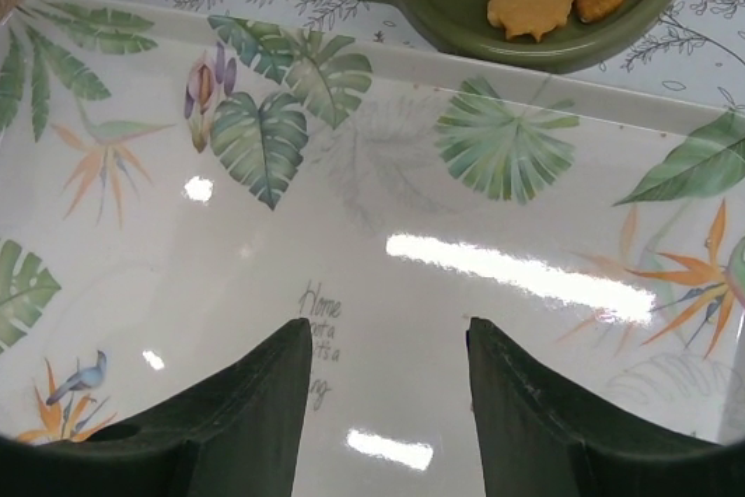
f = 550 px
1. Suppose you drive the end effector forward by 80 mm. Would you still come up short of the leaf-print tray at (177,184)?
Yes
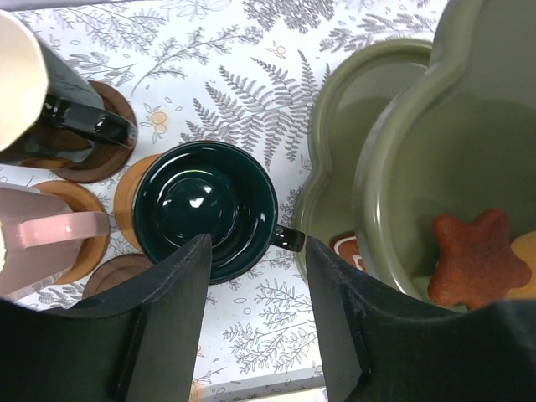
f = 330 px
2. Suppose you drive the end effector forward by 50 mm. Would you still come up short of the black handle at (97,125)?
Yes
